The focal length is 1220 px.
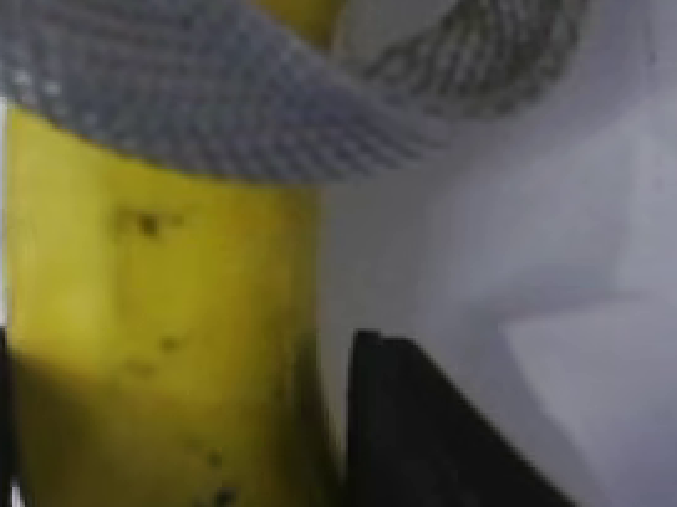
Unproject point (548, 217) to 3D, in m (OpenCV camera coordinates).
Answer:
(0.024, -0.004, 0.147)

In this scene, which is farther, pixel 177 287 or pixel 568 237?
pixel 568 237

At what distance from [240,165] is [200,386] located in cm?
2.7

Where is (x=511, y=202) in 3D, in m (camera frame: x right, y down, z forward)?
(0.020, -0.006, 0.146)

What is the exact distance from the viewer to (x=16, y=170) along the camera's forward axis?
10.5 centimetres

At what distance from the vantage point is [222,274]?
0.344 feet

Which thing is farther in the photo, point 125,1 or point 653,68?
point 653,68

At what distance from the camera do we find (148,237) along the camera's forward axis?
102 millimetres

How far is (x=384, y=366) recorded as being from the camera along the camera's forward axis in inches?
4.38

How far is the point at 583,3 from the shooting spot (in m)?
0.133

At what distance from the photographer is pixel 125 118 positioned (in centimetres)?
8.2

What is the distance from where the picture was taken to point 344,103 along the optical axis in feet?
0.295

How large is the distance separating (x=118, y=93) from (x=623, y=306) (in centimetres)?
8.6

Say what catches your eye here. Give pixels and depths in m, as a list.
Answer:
- banana (175, 356): 0.106 m

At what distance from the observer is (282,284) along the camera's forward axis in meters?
0.109

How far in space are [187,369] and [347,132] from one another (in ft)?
0.092

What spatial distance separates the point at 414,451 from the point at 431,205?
0.054m

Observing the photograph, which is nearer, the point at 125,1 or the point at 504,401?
the point at 125,1
